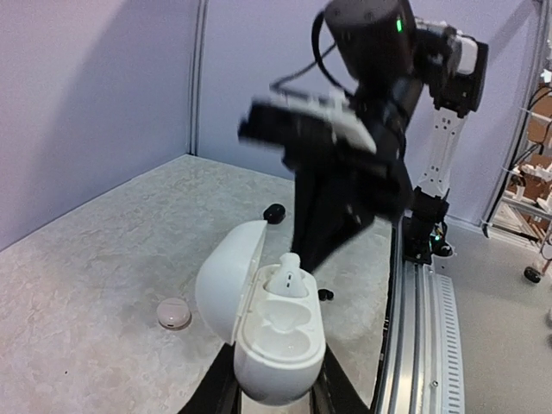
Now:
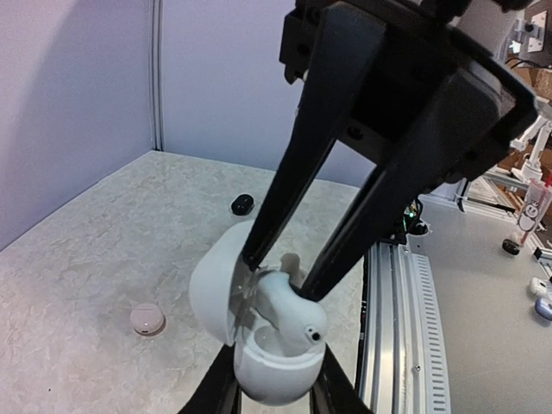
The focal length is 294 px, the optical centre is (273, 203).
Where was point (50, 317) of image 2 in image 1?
[74, 303]
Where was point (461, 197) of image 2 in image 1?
[486, 223]
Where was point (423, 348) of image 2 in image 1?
[441, 365]
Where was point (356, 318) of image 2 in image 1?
[379, 331]
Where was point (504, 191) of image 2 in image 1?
[528, 220]
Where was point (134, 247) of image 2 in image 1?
[165, 245]
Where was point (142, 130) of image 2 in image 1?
[178, 134]
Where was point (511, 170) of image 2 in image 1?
[537, 200]
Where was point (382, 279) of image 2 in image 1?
[406, 296]
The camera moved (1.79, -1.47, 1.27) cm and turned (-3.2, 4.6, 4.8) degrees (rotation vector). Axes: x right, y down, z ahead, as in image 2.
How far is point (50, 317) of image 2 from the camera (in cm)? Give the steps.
Same point in image 1: (74, 303)
Lens distortion: too large to triangulate
Depth by eye: about 34.1 cm
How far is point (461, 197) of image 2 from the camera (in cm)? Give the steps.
Same point in image 1: (486, 223)
Lens distortion: too large to triangulate
Depth by eye: about 77.9 cm
